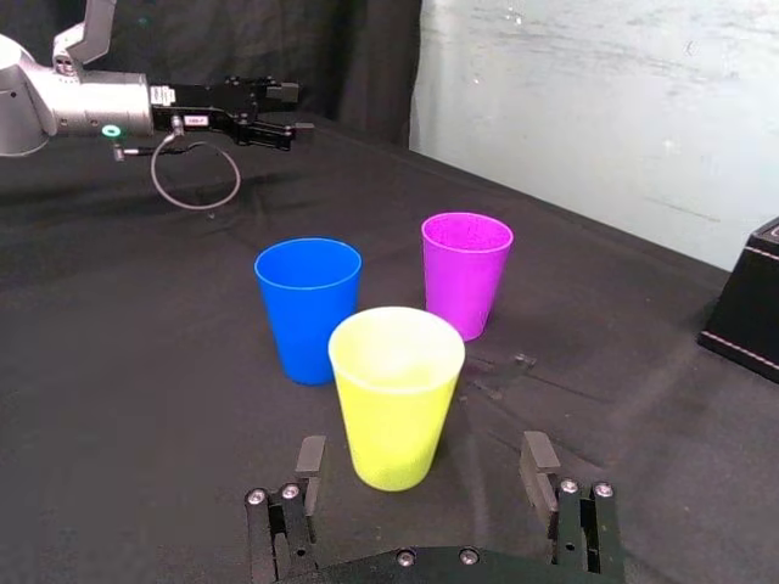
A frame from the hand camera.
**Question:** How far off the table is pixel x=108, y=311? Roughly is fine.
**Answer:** Around 0 centimeters.

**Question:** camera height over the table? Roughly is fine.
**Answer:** Around 23 centimeters.

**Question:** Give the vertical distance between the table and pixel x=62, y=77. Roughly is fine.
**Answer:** Around 15 centimeters.

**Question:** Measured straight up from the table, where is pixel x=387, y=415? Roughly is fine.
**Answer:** Around 7 centimeters.

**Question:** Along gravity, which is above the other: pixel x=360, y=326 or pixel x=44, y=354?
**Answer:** Pixel x=360, y=326.

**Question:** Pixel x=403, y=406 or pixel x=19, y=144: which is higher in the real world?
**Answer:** Pixel x=19, y=144.

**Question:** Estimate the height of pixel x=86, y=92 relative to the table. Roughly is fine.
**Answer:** Around 14 centimeters.

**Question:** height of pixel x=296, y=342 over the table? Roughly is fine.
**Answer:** Around 4 centimeters.

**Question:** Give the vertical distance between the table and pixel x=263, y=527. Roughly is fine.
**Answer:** Around 10 centimeters.

